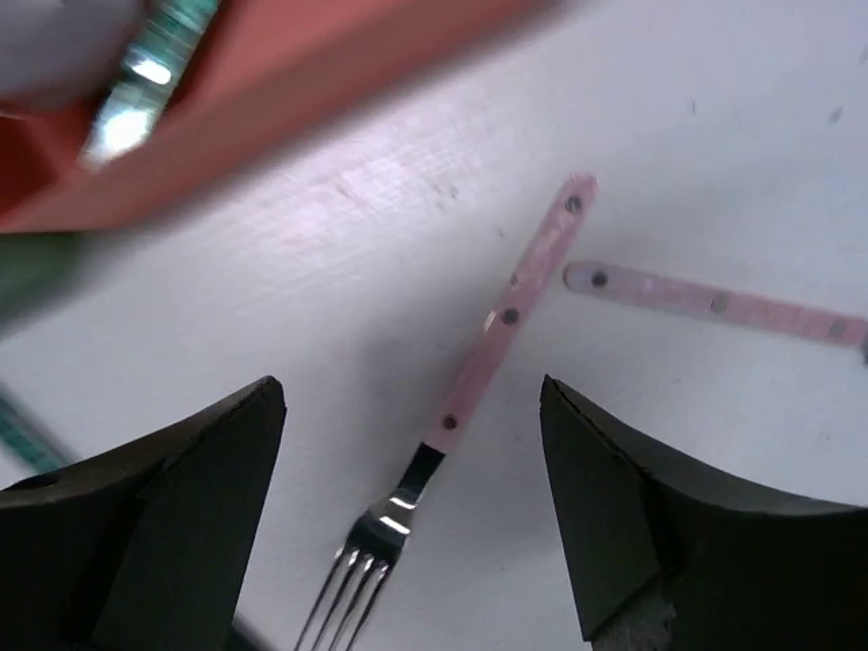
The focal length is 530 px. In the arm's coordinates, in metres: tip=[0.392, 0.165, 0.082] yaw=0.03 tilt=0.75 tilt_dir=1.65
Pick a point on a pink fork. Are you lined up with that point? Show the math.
Pink fork: at (488, 353)
Where the gripper would land if lowered straight down: (426, 353)
Gap right in the picture ≈ 0.024 m
Gap up in the picture ≈ 0.000 m
Picture right, in the arm's axes = (cos(yaw), sin(yaw)) = (cos(0.03), sin(0.03)) = (1.000, 0.030)
Picture up, in the arm's axes = (-sin(yaw), cos(yaw)) = (-0.030, 1.000)
Move = gap right × picture right + gap up × picture up = 0.024 × (1.000, 0.030) + 0.000 × (-0.030, 1.000) = (0.024, 0.001) m
New position = tip + move = (0.392, 0.165) + (0.024, 0.001) = (0.416, 0.166) m
Distance to move = √(0.024² + 0.001²) = 0.024 m
Lined up (within 0.02 m)? 0.024 ≥ 0.02, so no
